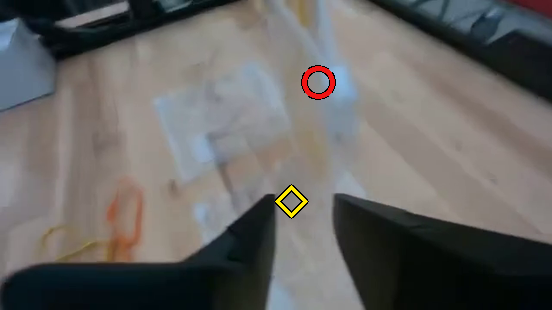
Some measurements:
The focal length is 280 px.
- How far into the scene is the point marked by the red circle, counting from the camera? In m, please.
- about 0.376 metres
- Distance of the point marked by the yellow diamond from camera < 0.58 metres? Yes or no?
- yes
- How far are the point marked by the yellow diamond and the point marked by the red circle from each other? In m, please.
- about 0.182 metres
